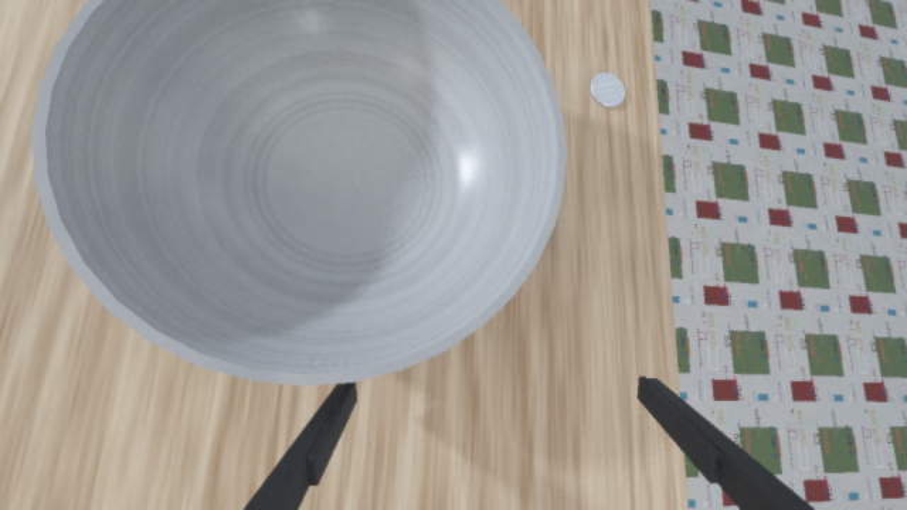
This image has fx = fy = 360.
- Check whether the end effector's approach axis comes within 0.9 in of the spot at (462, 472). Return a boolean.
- false
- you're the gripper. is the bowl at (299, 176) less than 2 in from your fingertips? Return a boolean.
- false
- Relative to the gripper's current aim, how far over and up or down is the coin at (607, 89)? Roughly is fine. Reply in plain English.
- Approximately 3 in to the right and 5 in up.
